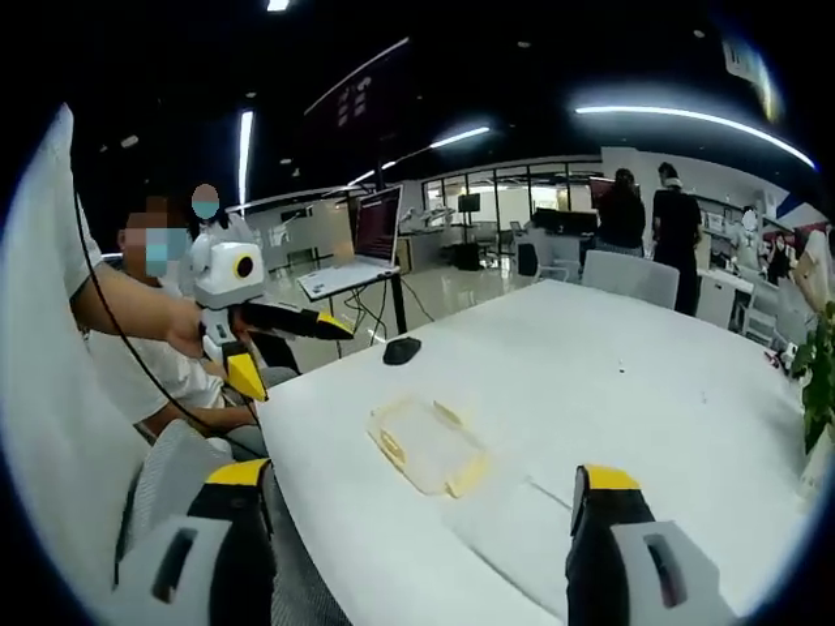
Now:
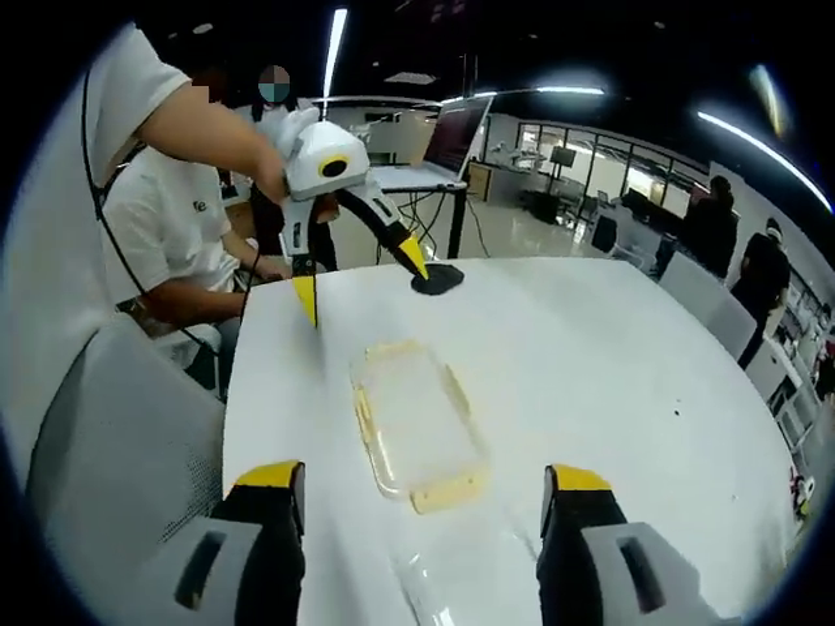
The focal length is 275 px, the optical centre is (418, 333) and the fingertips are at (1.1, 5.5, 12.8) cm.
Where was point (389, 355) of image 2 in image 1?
[390, 409]
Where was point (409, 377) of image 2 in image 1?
[409, 418]
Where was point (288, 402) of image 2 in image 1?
[328, 465]
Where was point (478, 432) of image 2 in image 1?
[473, 435]
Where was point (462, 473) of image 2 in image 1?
[474, 463]
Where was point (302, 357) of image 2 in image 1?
[319, 436]
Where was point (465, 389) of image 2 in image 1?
[452, 410]
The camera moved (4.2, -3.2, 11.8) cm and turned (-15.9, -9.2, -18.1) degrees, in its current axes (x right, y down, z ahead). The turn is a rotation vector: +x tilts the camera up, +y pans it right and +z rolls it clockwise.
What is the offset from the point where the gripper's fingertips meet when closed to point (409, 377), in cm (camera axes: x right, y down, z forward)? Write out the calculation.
Match in image 1: (409, 418)
Lens distortion: too large to triangulate
Depth: about 31.7 cm
Right of the camera = (x - centre x) * depth / focal length = (409 - 418) * 31.7 / 275 = -1.0 cm
Down from the camera = (y - centre y) * depth / focal length = (377 - 333) * 31.7 / 275 = 5.1 cm
From the fingertips = (right, down, depth) - fingertips = (-1.0, 5.1, 31.7) - (1.1, 5.5, 12.8) = (-2.1, -0.4, 18.9) cm
Between the fingers? no
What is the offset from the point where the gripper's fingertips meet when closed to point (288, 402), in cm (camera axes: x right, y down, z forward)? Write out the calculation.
Match in image 1: (328, 465)
Lens distortion: large, but it has little effect on this depth
Corrected for the turn = (328, 465) rotated by (15.9, 9.2, 18.1) degrees = (358, 354)
Parallax in x = 358 - 288 = 70 px
Pixels from centre = 358 - 418 = -60 px
Depth = (focal length * move right - pixels from centre * move ahead) / parallax = (275 * 4.2 - (-60) * 11.8) / 70 = (1155 - (-708)) / 70 = 1863 / 70 = 26.6 cm
Right of the camera: about -13.9 cm
Down from the camera: about 7.5 cm
From the fingertips = (right, down, depth) - fingertips = (-13.9, 7.5, 26.6) - (1.1, 5.5, 12.8) = (-15.0, 2.0, 13.8) cm
Between the fingers? no
